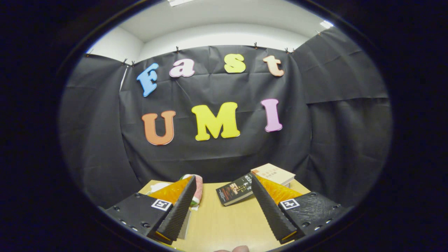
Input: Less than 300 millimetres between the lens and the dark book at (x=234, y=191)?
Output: no
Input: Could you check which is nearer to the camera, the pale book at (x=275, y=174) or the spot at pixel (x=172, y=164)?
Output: Going with the pale book at (x=275, y=174).
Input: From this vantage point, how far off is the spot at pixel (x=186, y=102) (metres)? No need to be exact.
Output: The spot at pixel (x=186, y=102) sits about 0.83 metres away.
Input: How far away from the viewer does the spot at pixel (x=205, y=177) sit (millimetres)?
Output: It's roughly 850 millimetres from the lens.
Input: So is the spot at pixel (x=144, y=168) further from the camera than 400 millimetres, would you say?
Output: yes
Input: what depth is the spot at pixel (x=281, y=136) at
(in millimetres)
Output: It's roughly 898 millimetres from the lens.
